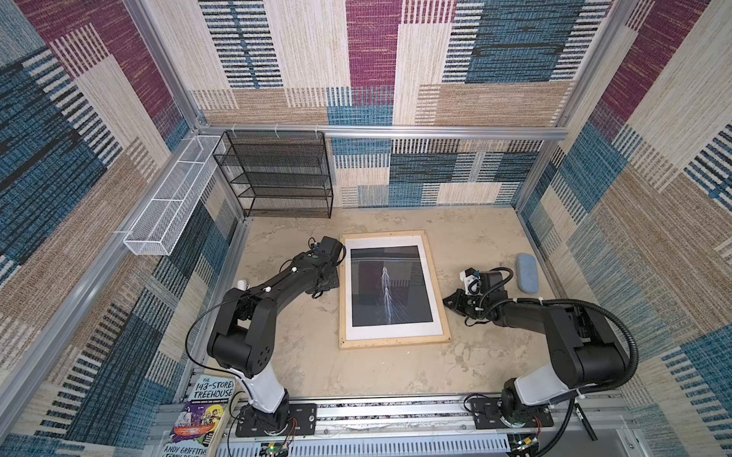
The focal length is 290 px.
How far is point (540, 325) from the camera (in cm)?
56.5
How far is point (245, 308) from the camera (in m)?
0.519
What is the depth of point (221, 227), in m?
1.123
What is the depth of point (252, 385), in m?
0.537
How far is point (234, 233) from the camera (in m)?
1.225
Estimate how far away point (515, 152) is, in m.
1.083
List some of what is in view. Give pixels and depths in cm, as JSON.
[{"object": "colourful treehouse book", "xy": [209, 401], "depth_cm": 75.9}, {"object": "white wire mesh basket", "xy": [159, 230], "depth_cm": 71.5}, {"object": "black wire shelf rack", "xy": [272, 173], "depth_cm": 112.8}]
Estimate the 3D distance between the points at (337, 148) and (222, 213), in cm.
51.8
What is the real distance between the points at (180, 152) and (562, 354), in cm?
105.3
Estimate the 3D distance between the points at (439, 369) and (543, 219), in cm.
70.7
